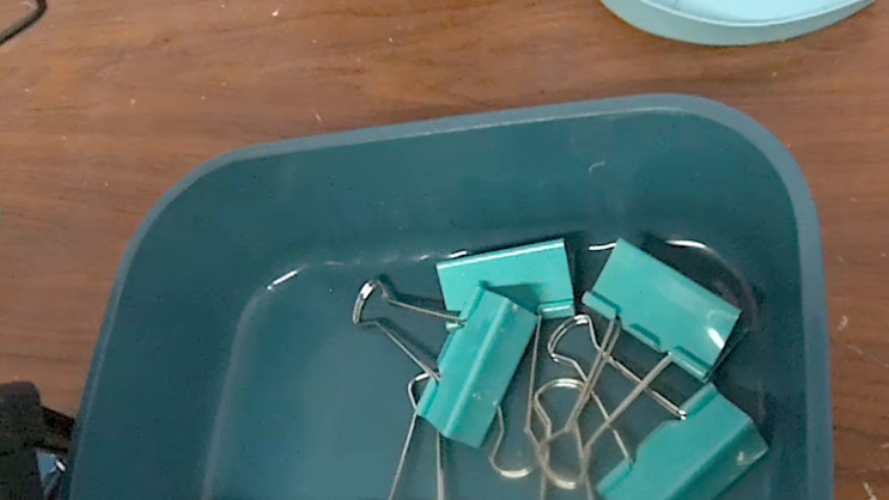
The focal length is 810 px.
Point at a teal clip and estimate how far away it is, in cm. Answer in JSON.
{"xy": [530, 272], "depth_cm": 30.3}
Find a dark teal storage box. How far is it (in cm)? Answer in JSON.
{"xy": [243, 412], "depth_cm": 34.5}
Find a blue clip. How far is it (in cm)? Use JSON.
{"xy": [689, 462], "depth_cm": 26.0}
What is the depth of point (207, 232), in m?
0.326
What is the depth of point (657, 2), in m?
0.328
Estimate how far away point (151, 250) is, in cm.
31.6
